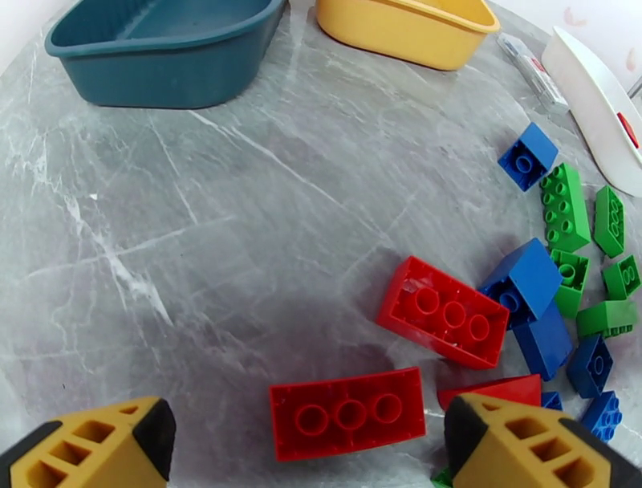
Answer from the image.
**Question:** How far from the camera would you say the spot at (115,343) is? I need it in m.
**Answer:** 0.137

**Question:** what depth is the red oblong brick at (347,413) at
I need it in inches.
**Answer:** 5.0

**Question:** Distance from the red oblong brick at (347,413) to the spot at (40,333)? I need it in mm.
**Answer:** 162

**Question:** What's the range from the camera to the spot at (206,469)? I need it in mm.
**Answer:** 123

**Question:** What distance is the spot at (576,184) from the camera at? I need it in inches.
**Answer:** 7.3

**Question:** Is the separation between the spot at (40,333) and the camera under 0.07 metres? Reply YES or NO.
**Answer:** NO

